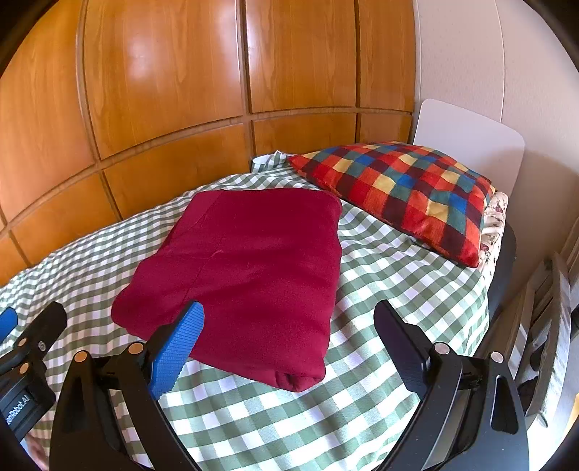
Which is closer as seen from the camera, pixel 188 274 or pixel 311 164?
pixel 188 274

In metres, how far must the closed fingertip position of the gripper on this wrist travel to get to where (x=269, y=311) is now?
0.03

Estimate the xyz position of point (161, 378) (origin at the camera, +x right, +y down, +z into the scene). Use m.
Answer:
(-0.047, 0.049, 0.062)

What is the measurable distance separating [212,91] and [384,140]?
68.4 centimetres

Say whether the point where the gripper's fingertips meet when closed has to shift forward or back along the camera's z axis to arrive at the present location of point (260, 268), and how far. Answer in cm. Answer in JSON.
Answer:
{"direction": "forward", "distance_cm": 5.4}

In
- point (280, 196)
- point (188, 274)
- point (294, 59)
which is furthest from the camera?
point (294, 59)

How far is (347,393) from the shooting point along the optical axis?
5.68 inches

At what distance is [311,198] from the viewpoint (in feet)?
0.92

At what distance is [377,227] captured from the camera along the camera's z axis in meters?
0.32

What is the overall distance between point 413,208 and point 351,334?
0.689 feet

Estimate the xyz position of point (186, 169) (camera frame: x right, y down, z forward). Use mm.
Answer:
(-248, -177, 476)

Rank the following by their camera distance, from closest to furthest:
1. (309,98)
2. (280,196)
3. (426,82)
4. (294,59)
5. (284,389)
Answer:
(284,389) < (280,196) < (294,59) < (309,98) < (426,82)

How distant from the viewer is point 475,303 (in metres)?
0.19

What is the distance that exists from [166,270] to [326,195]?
0.710 ft

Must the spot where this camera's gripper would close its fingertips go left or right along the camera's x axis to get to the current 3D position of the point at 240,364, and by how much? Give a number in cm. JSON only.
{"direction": "left", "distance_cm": 3.4}

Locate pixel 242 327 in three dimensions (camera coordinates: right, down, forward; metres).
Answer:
(-0.032, 0.057, 0.143)

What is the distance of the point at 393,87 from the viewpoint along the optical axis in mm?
649

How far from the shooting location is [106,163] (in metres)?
0.35

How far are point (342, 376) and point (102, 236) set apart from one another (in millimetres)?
494

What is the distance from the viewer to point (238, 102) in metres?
0.45

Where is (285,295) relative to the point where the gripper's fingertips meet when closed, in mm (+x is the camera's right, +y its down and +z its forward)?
(-4, 2, 35)

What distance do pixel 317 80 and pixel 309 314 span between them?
615 millimetres

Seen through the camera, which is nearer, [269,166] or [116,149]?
[116,149]

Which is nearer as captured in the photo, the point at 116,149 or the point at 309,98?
the point at 116,149

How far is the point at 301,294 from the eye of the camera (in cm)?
16.7

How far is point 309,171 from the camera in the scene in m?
0.43

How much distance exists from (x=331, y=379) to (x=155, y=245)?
1.052 ft
